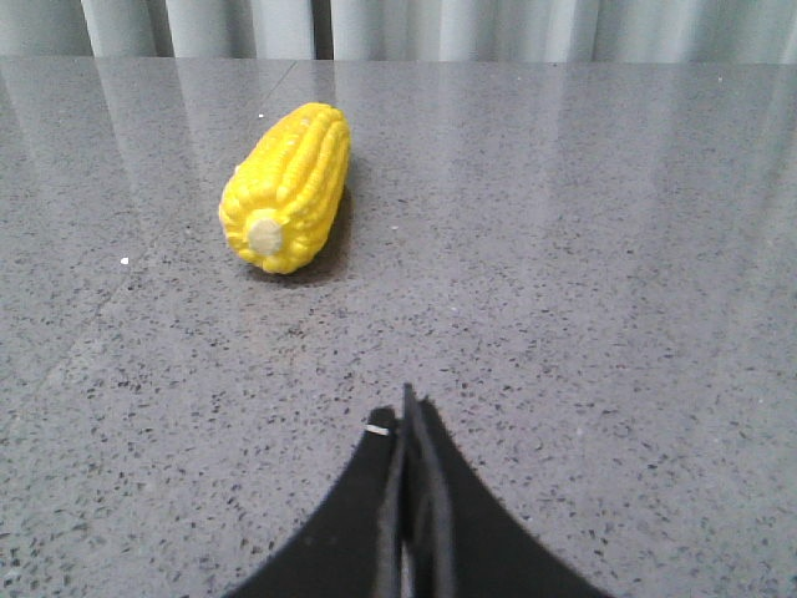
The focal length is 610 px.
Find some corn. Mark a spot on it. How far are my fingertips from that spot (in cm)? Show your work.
Where the fingertips would meet: at (410, 452), depth ~ 11.7 cm
Corn: at (280, 198), depth ~ 25.2 cm
Ahead = object depth - fingertip depth = 25.2 - 11.7 = 13.5 cm
Right of the fingertips ~ -5.0 cm
Down from the fingertips ~ -6.7 cm
Total distance = sqrt(ahead**2 + right**2 + down**2) = sqrt(13.5**2 + (-5.0)**2 + (-6.7)**2) = 15.9 cm
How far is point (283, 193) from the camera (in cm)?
25.2
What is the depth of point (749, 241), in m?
0.311
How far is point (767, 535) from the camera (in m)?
0.167
